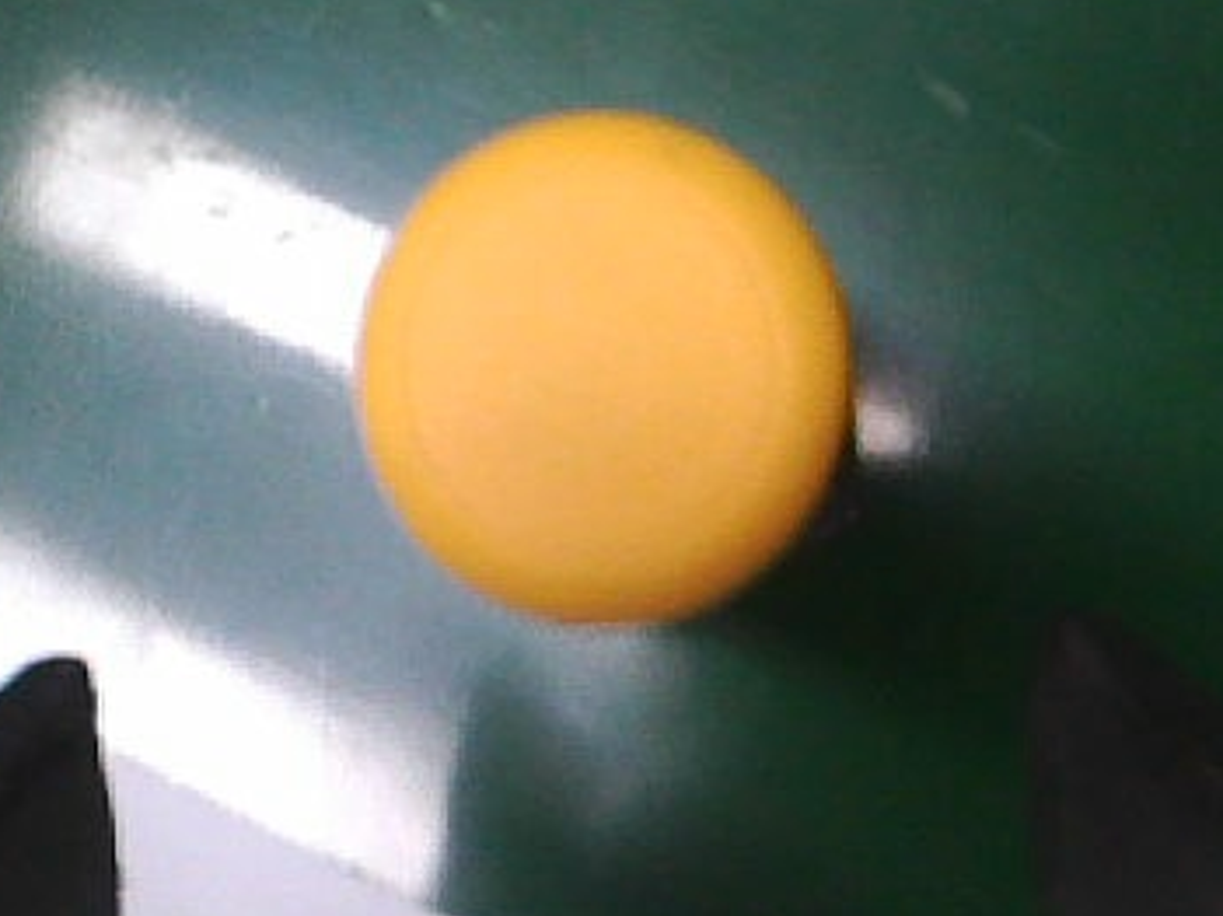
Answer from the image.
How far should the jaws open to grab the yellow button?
approx. 1.4 inches

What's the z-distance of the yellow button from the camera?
approx. 4.7 inches

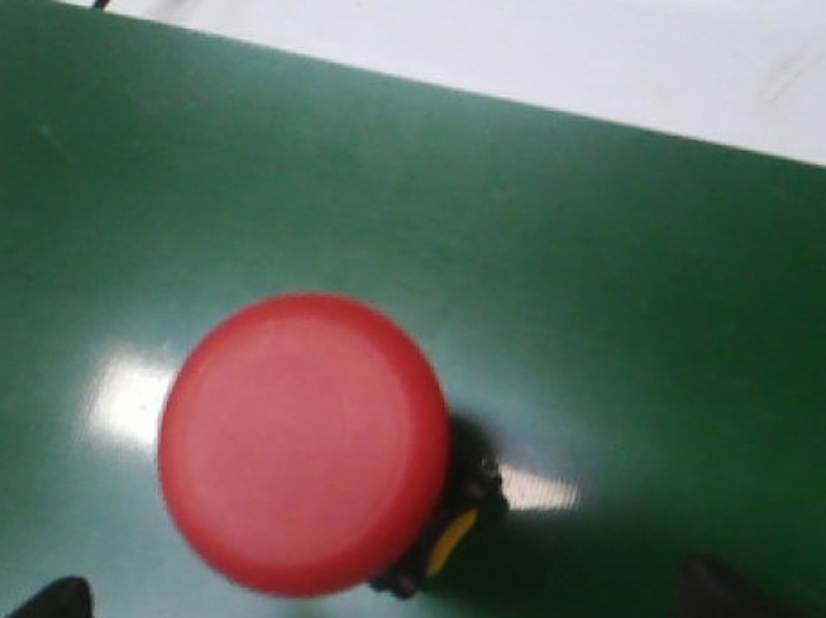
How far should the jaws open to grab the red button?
approx. 1.3 inches

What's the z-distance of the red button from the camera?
approx. 4.0 inches

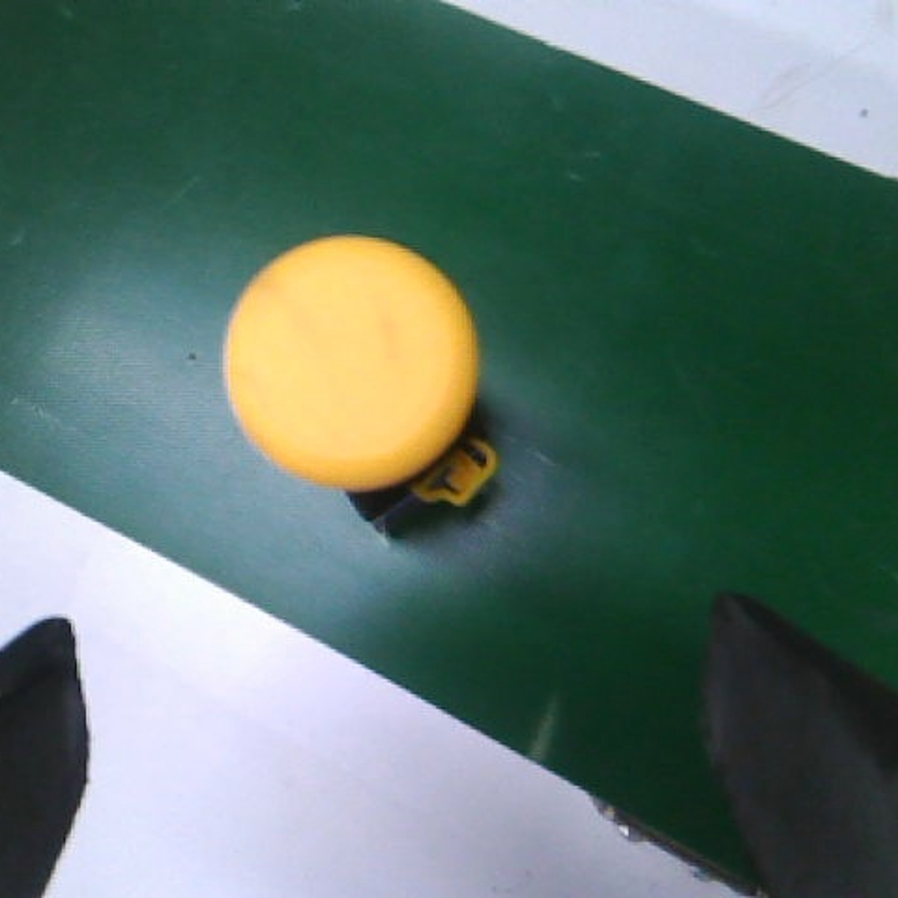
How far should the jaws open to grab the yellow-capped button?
approx. 1.4 inches

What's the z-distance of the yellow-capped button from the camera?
approx. 5.2 inches

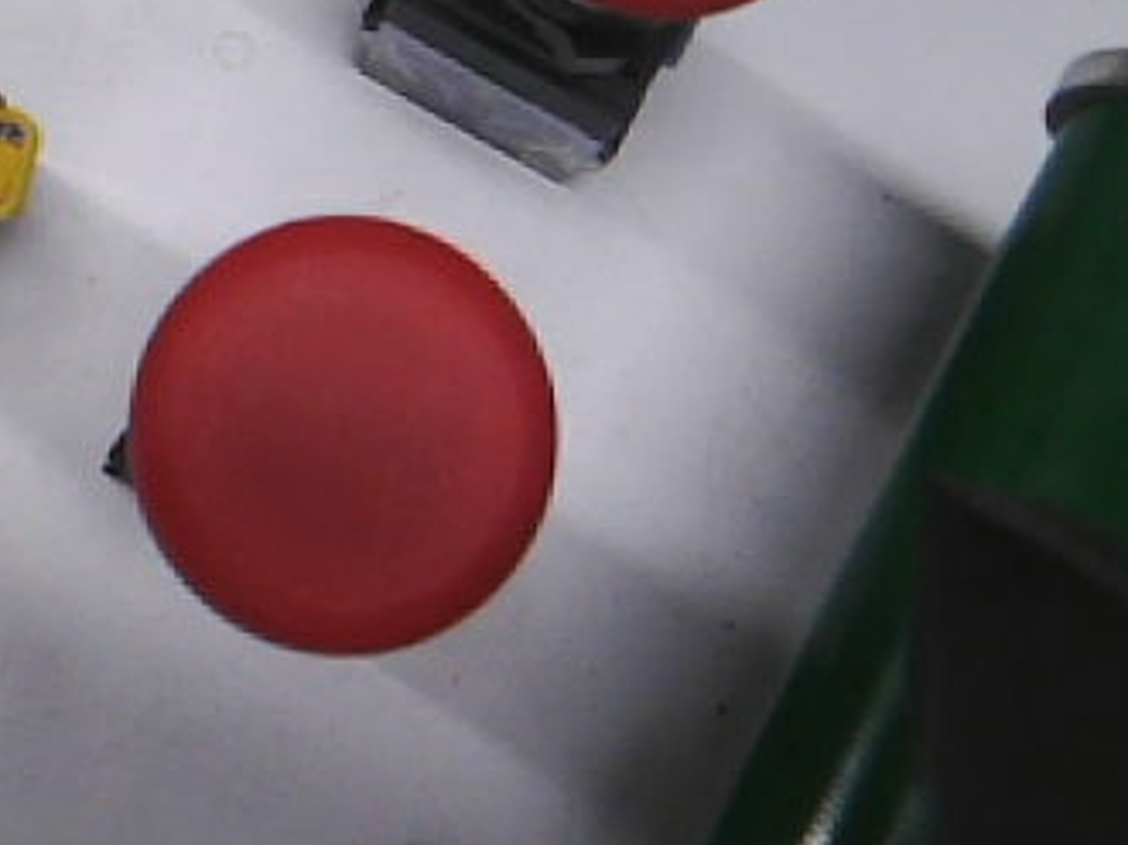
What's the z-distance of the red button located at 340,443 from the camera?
approx. 5.8 inches

